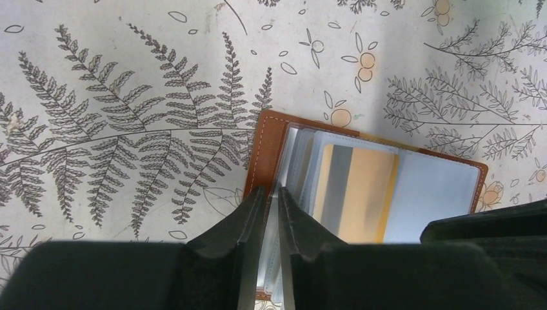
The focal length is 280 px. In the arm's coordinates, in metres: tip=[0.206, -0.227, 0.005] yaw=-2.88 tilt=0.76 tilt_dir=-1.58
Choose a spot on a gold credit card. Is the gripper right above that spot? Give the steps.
Gold credit card: pixel (358, 170)
Spot straight below the gripper: (268, 190)
Gap right in the picture ≈ 0.054 m
Gap up in the picture ≈ 0.008 m
Picture right, in the arm's axes = (cos(yaw), sin(yaw)) = (cos(-2.88), sin(-2.88)) = (-0.966, -0.259)
Picture up, in the arm's axes = (-sin(yaw), cos(yaw)) = (0.259, -0.966)
Move = gap right × picture right + gap up × picture up = 0.054 × (-0.966, -0.259) + 0.008 × (0.259, -0.966) = (-0.050, -0.022) m
New position = tip + move = (0.206, -0.227) + (-0.050, -0.022) = (0.156, -0.249) m
Distance to move = √((-0.050)² + (-0.022)²) = 0.055 m
Lined up (within 0.02 m)? 0.055 ≥ 0.02, so no
